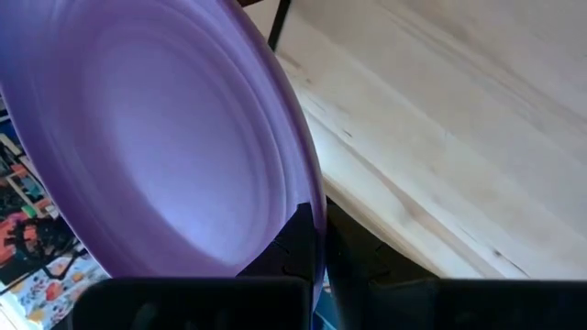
<question>Can you tell me which is farther away, the surface at 299,118 or the surface at 354,152?</question>
<answer>The surface at 354,152</answer>
<question>depth check: the surface at 476,244 beyond the surface at 191,223?</question>
<answer>Yes</answer>
<question>Pick the farther one: the surface at 448,133 or the surface at 369,218.</question>
<answer>The surface at 369,218</answer>
<question>Estimate depth: the surface at 150,138. (Unit: cm) Roughly is fine.</question>
<answer>16 centimeters</answer>
<question>Quick check: how far is the surface at 369,218 from the surface at 150,138, in cm? Roughly is fine.</question>
<answer>30 centimeters</answer>
<question>Say how far the surface at 191,223 is from the surface at 299,118. (Unit: cm) Roughly is fine.</question>
<answer>11 centimeters</answer>
